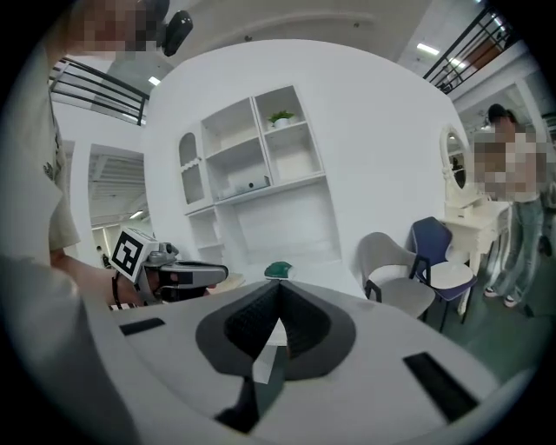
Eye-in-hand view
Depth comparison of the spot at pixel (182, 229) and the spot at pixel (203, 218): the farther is the spot at pixel (182, 229).
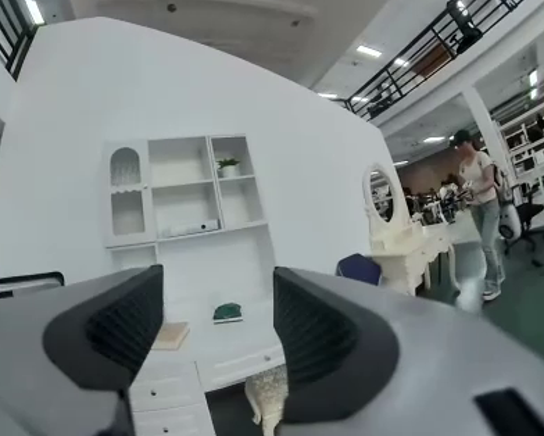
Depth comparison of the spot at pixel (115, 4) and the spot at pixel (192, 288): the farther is the spot at pixel (115, 4).
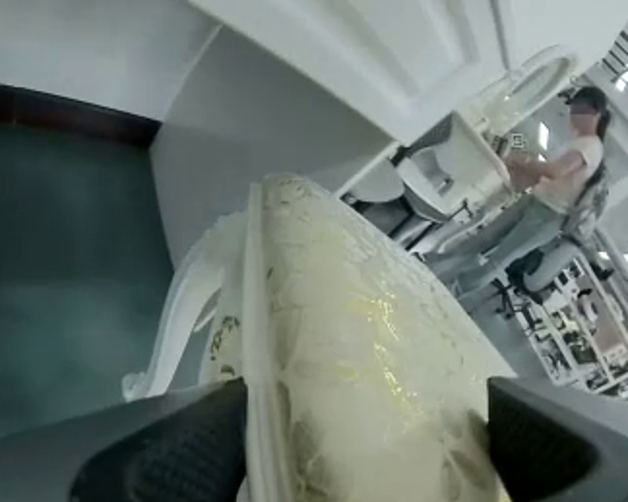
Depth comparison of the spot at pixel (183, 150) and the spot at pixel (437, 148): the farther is the spot at pixel (437, 148).
